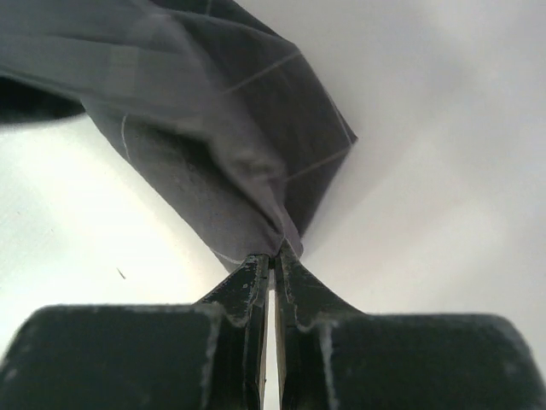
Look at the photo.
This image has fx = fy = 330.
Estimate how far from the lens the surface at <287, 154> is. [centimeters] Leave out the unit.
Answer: 27.9
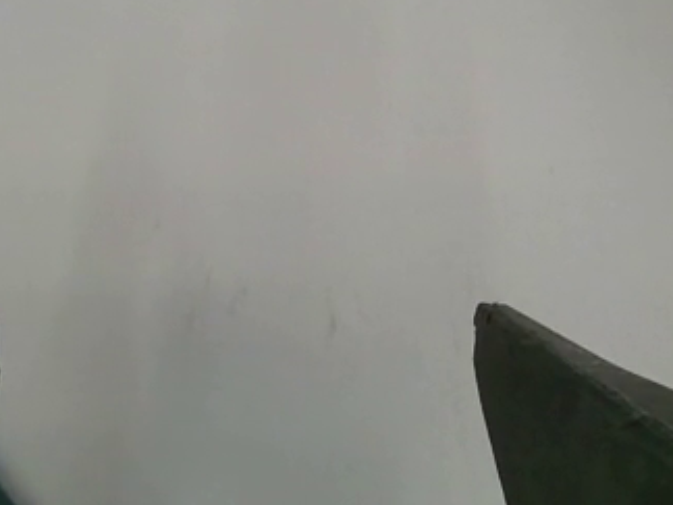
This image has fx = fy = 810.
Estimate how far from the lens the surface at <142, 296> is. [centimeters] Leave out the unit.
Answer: 28.0
